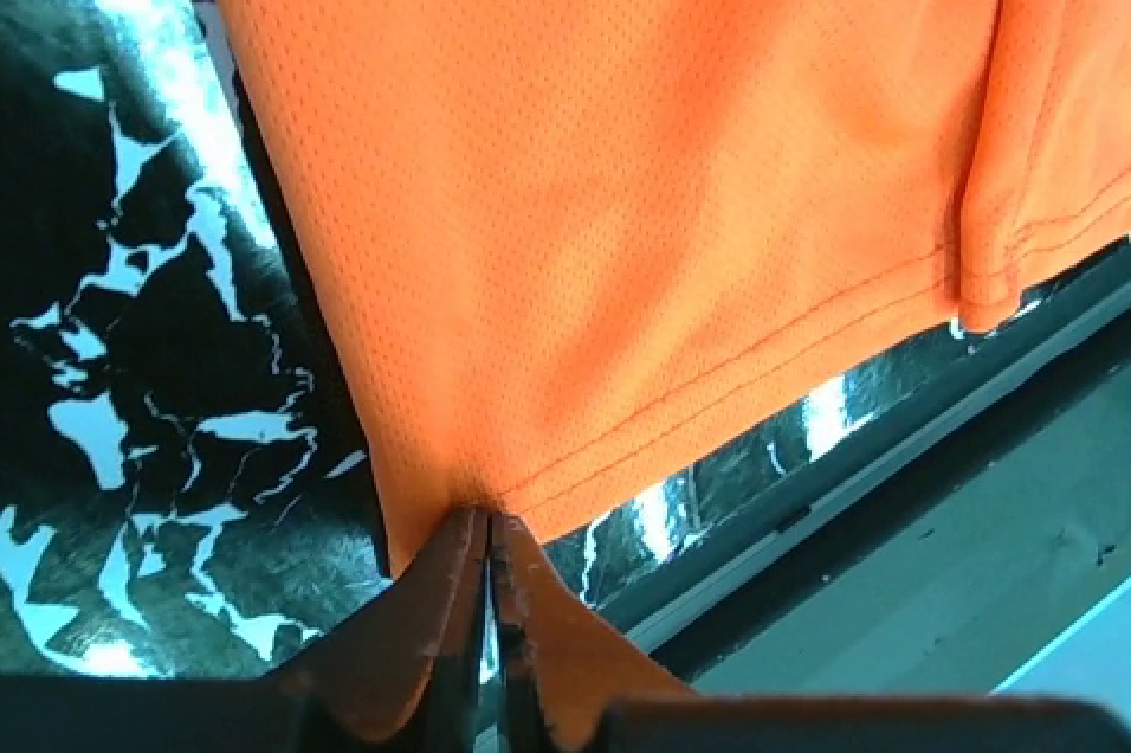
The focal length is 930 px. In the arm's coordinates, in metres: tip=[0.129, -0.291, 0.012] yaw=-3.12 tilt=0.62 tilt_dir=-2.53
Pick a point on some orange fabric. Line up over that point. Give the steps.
Orange fabric: pixel (642, 129)
Going straight down, the gripper lands at: (463, 523)
Gap right in the picture ≈ 0.027 m
Gap up in the picture ≈ 0.061 m
Picture right, in the arm's axes = (cos(yaw), sin(yaw)) = (cos(-3.12), sin(-3.12)) = (-1.000, -0.022)
Picture up, in the arm's axes = (-sin(yaw), cos(yaw)) = (0.022, -1.000)
Move = gap right * picture right + gap up * picture up = 0.027 * (-1.000, -0.022) + 0.061 * (0.022, -1.000) = (-0.026, -0.062) m
Target = tip + move = (0.129, -0.291) + (-0.026, -0.062) = (0.103, -0.353) m
Length of the move = sqrt((-0.026)^2 + (-0.062)^2) = 0.067 m
Already lined up (within 0.02 m)? 0.067 >= 0.02, so no
